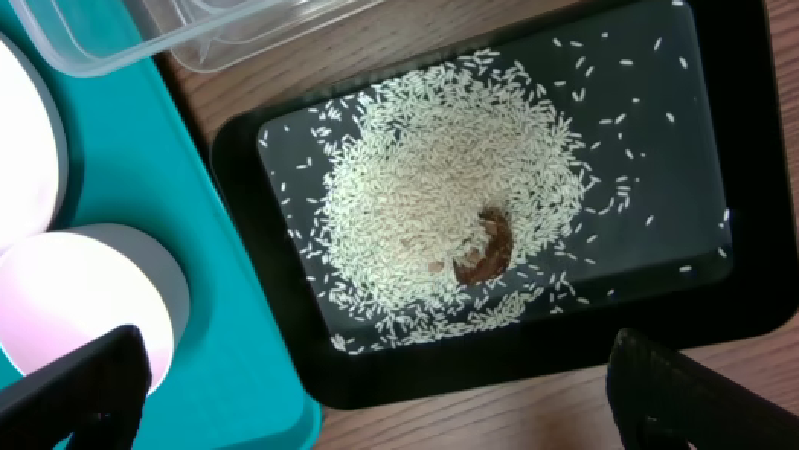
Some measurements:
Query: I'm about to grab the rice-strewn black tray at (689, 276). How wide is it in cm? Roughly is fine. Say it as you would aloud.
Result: nineteen centimetres
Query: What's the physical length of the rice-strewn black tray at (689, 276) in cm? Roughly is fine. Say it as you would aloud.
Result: twenty-seven centimetres
